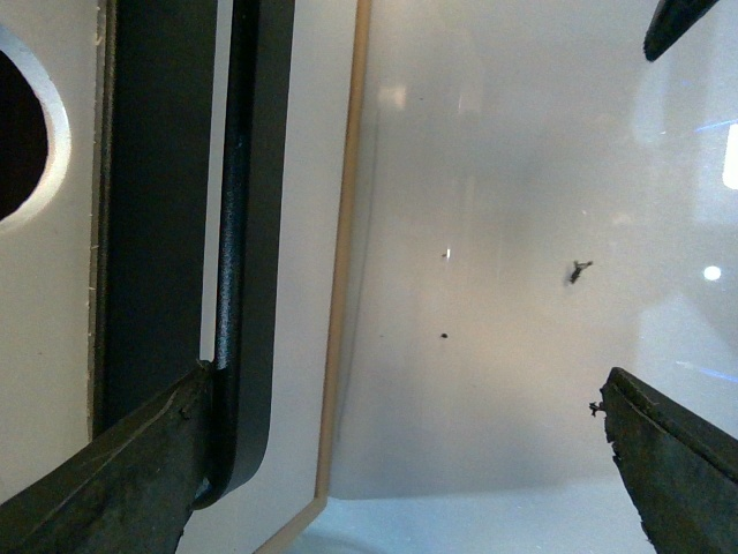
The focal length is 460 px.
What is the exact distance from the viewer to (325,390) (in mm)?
255

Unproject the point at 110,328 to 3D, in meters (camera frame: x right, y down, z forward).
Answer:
(-0.056, 0.010, 0.099)

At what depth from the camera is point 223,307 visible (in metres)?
0.089

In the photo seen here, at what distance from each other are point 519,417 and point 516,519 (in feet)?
0.174

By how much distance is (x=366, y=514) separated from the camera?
0.267m

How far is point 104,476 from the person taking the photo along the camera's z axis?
6.7cm

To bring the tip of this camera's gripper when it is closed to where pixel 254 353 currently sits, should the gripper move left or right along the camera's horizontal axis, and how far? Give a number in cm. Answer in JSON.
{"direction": "left", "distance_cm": 3.3}

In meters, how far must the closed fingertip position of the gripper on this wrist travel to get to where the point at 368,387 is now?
0.167

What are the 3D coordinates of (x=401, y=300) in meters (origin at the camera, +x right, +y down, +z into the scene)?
(0.018, 0.009, 0.255)

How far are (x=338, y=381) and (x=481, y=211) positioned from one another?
12.5 centimetres

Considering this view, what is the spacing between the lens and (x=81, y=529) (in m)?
0.060

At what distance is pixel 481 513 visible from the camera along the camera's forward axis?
0.786 ft

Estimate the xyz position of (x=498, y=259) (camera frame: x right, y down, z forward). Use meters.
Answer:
(0.066, -0.012, 0.233)

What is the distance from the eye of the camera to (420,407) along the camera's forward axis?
0.827 ft

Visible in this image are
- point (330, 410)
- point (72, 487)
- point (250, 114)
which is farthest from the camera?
point (330, 410)

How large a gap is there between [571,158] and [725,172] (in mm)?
62

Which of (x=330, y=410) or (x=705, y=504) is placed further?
(x=330, y=410)

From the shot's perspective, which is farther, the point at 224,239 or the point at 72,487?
the point at 224,239

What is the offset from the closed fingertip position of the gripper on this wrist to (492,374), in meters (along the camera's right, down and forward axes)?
(0.055, 0.025, 0.134)

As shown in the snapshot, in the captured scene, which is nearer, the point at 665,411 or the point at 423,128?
the point at 665,411

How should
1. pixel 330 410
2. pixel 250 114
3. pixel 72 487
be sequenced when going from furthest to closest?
pixel 330 410, pixel 250 114, pixel 72 487

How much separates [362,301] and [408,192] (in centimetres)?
6.6

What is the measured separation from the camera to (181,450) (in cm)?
8.1

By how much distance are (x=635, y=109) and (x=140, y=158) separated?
210 millimetres

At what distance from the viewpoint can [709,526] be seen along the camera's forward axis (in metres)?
0.072

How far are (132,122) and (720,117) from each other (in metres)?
0.226

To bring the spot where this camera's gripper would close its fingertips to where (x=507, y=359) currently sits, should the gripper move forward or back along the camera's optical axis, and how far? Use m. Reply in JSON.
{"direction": "forward", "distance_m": 0.131}
